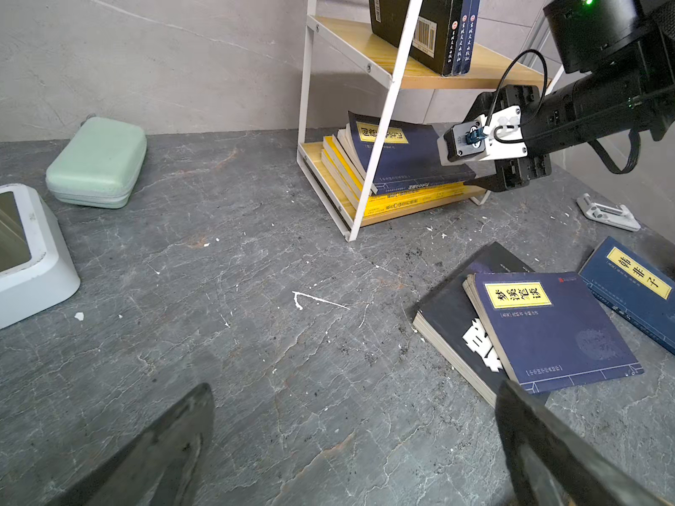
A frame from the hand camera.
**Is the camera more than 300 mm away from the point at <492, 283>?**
yes

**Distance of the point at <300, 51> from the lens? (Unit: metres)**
0.524

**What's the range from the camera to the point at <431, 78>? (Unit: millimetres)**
277

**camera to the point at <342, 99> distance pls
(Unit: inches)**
24.3

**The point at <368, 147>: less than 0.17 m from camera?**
no

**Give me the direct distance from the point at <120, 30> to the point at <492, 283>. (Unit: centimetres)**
61.9

